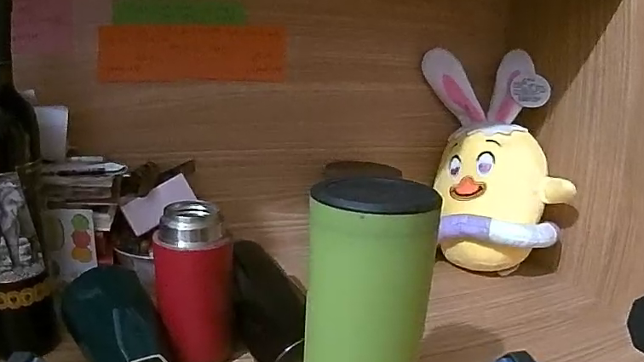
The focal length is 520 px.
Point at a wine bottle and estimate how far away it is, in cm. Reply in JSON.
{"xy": [4, 186], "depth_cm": 35.5}
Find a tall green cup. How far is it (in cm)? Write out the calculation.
Pixel: (364, 331)
Edge pixels: (305, 329), (423, 335)
Size in pixels = √((423 - 305)² + (335 - 329)²) = 118 px
Actual size ≈ 6.0 cm
Distance = focal length · actual size / size in pixels = 520 · 6.0 / 118 = 26.4 cm
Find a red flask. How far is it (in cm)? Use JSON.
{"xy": [192, 289], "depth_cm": 38.4}
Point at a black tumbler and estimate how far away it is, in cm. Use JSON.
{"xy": [268, 314], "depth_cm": 39.8}
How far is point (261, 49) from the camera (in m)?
0.576
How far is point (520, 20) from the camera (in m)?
0.615
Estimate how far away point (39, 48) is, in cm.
51.0
